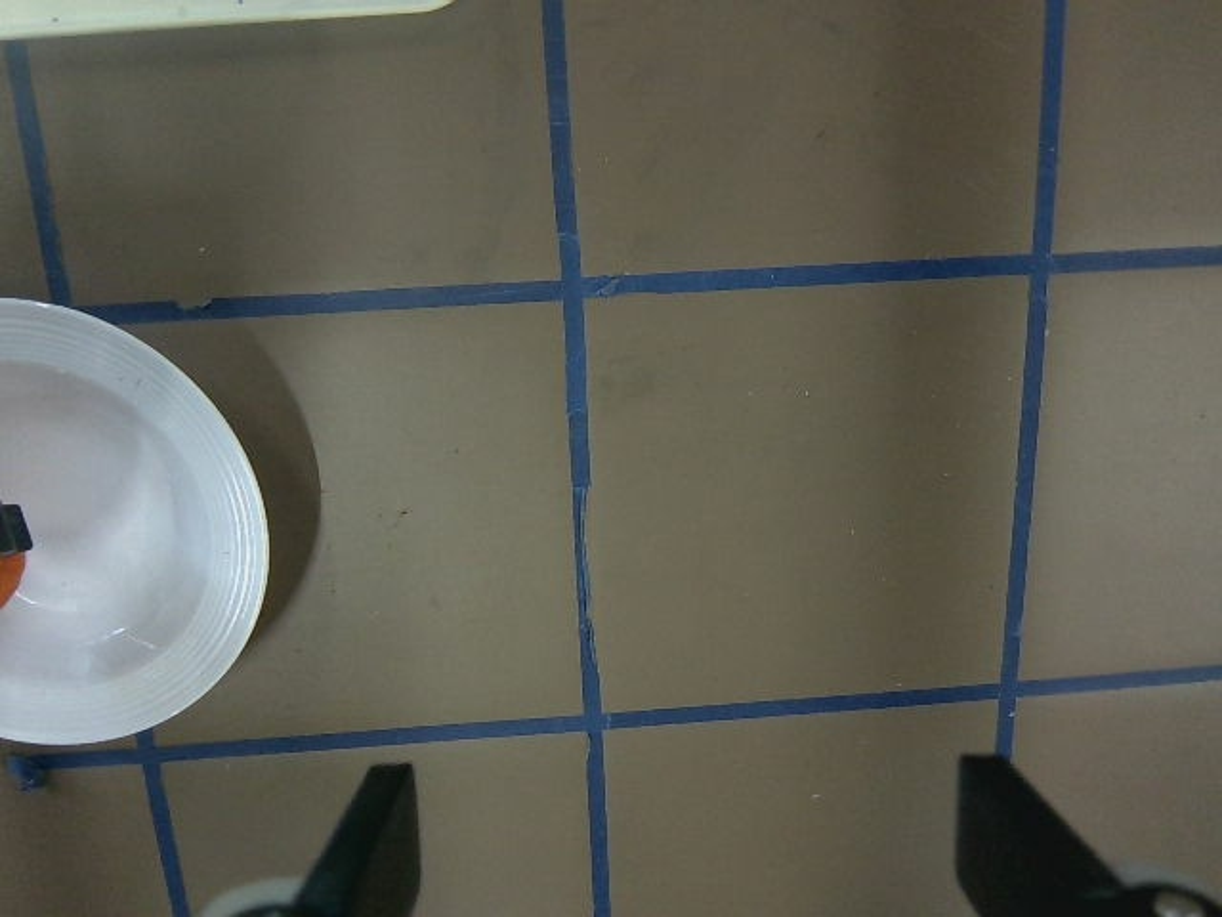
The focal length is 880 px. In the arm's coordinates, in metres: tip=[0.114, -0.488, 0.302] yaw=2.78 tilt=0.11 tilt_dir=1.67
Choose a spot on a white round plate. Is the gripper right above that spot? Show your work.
White round plate: pixel (134, 610)
Spot straight below the gripper: (610, 459)
Gap right in the image ≈ -0.248 m
Gap up in the image ≈ -0.070 m
Image right, in the arm's axes = (cos(yaw), sin(yaw)) = (cos(2.78), sin(2.78)) = (-0.935, 0.354)
Image up, in the arm's axes = (-sin(yaw), cos(yaw)) = (-0.354, -0.935)
Move = gap right * image right + gap up * image up = -0.248 * (-0.935, 0.354) + (-0.070) * (-0.354, -0.935) = (0.257, -0.022) m
Goal = tip + move = (0.114, -0.488) + (0.257, -0.022) = (0.371, -0.510) m
Length of the move = sqrt(0.257^2 + (-0.022)^2) = 0.258 m
Lined up (within 0.02 m)? 0.258 >= 0.02, so no
